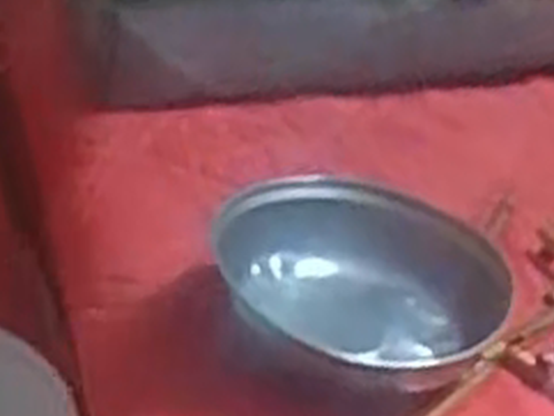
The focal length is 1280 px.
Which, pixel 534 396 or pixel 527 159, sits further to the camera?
pixel 527 159

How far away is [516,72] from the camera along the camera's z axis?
0.851 meters

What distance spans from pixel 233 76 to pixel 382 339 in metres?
0.281

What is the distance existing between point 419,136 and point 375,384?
25.0cm

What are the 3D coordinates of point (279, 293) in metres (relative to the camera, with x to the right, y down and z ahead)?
(0.001, 0.043, 0.650)

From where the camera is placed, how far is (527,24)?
0.818 metres

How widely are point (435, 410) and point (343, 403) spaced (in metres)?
0.045

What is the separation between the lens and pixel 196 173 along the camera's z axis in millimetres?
811

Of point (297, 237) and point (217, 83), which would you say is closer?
point (297, 237)

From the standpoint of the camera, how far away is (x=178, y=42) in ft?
2.826

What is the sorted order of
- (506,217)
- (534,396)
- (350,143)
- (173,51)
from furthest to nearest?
(173,51) → (350,143) → (506,217) → (534,396)

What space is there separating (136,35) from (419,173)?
226mm

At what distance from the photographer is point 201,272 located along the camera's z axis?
65.6 centimetres

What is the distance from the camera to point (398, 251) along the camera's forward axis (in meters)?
0.665

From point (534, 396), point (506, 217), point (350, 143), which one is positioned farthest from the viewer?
point (350, 143)

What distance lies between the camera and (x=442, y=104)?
819 mm

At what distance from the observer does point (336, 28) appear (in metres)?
0.826

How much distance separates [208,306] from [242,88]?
28.4 cm

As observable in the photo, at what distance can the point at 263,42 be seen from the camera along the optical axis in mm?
827

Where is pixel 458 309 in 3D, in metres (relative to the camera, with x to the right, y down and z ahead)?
(0.090, 0.050, 0.655)

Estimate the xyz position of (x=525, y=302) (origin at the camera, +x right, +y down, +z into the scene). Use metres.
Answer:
(0.124, 0.047, 0.663)

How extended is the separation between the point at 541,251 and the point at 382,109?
0.165 m
